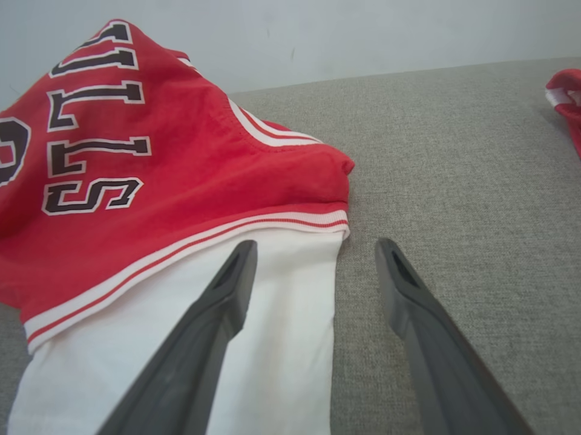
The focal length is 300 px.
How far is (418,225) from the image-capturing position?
0.492 feet

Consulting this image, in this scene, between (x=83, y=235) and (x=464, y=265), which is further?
(x=83, y=235)

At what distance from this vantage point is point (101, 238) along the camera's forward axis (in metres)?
0.184

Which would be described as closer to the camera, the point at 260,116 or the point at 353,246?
the point at 353,246

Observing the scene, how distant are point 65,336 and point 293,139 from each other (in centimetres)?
15.4

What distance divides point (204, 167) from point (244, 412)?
141mm

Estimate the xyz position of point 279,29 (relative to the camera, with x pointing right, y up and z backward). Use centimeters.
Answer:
(-1.7, 29.9, -49.3)

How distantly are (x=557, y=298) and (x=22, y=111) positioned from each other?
308 mm

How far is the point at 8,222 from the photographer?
0.207 metres

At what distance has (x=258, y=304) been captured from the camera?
5.40 inches

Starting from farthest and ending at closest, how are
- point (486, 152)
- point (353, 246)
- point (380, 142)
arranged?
point (380, 142), point (486, 152), point (353, 246)

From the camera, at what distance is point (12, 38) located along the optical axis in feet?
1.899

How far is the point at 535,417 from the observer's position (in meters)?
0.084

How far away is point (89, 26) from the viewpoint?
0.543m

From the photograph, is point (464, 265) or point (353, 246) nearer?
point (464, 265)

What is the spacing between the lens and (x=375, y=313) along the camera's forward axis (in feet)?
0.405

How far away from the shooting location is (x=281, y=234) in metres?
0.149

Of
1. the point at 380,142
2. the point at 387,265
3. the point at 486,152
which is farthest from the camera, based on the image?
the point at 380,142

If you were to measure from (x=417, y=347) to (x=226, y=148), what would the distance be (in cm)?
16.3

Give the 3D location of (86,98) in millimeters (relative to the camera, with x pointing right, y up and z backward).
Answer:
(-120, 70, -192)

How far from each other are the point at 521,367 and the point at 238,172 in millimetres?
157

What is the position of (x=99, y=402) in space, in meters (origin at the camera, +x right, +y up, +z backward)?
(-0.080, -0.077, -0.124)

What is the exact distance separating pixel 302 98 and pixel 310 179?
0.189 m
